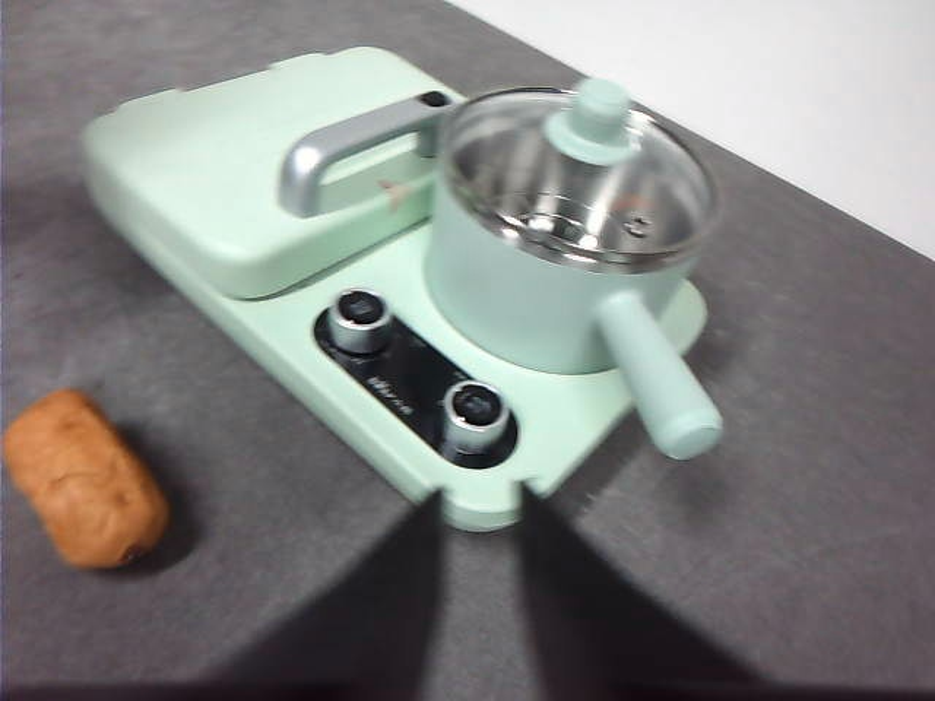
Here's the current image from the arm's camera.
From the wrist camera's view, if the gripper slides right, is it moving away from or toward the potato at (98, 503)? away from
If I poke the left side of the lid at (573, 175), as seen in the image, does it move closer to the chrome handle at (355, 135)? no
In a left-right flipped copy of this image, is the gripper to the left or right of the lid at (573, 175)? right
